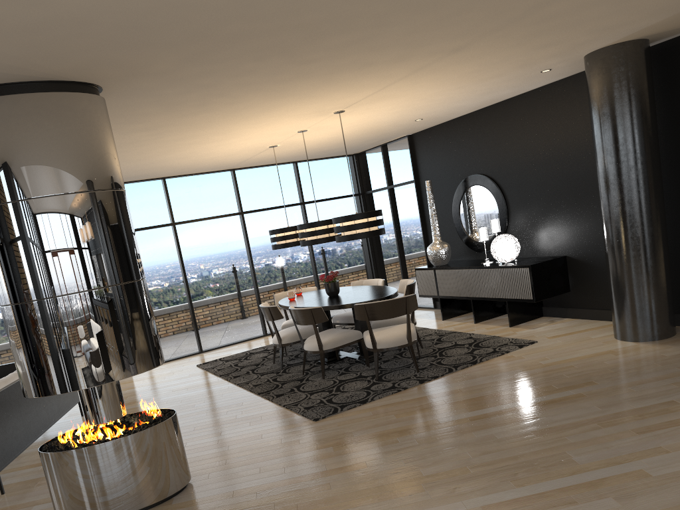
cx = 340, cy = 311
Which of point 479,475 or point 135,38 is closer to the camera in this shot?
point 135,38

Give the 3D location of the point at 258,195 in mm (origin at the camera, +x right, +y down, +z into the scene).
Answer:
(-1323, -1880, 9532)

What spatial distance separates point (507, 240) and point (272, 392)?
3.35 meters

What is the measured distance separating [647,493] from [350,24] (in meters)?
3.04

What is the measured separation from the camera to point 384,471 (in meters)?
3.81

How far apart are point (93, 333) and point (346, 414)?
2267 mm

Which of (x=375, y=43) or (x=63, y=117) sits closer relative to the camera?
(x=63, y=117)

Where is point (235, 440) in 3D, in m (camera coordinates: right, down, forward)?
(-0.87, 1.08, 4.90)

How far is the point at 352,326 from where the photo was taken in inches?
356

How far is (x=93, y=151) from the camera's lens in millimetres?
3618

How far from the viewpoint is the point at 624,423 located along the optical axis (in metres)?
3.88

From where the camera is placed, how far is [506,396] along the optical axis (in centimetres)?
478

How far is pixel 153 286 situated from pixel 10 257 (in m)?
5.41

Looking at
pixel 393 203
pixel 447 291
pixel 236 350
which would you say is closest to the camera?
pixel 447 291

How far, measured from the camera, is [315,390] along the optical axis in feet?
19.4

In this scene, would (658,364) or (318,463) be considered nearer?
(318,463)

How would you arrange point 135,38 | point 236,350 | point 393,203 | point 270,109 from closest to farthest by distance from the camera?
point 135,38 < point 270,109 < point 236,350 < point 393,203

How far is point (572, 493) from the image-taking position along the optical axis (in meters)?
3.13

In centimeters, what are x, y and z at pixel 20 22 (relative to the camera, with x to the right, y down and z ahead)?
(-142, -128, 260)

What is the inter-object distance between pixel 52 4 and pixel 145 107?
2.03m

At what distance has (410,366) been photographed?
6143 millimetres

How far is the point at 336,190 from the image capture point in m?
10.2

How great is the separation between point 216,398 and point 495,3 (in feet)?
15.0
